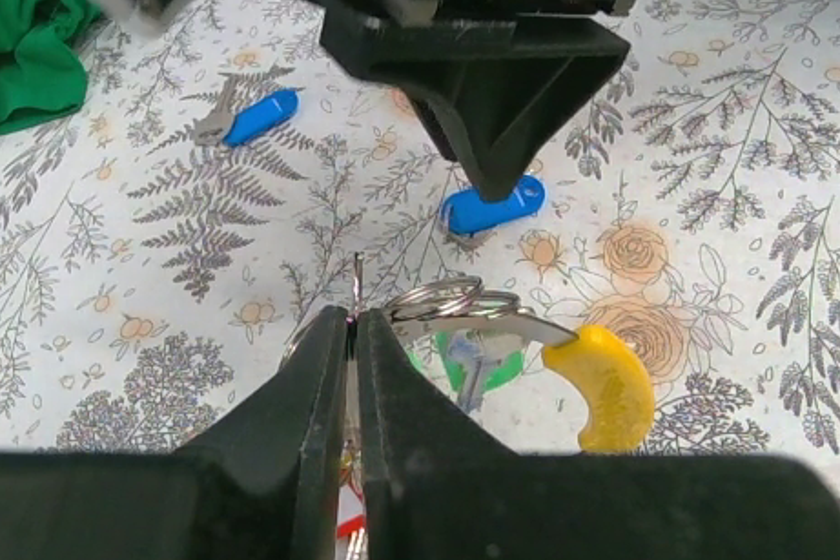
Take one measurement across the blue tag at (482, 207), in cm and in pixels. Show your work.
True span ≈ 4.8 cm
Edges: (445, 220), (543, 186)
Span in the image = sqrt((543 - 445)^2 + (220 - 186)^2) = 104 px
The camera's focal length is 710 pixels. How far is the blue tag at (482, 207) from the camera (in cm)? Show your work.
Depth = focal length * true span / span in the image = 710 * 4.8 / 104 = 32.8 cm
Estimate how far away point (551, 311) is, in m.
0.294
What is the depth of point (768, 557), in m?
0.031
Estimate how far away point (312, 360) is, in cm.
11.0
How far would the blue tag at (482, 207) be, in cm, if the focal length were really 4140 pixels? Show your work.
Depth = focal length * true span / span in the image = 4140 * 4.8 / 104 = 191.1 cm
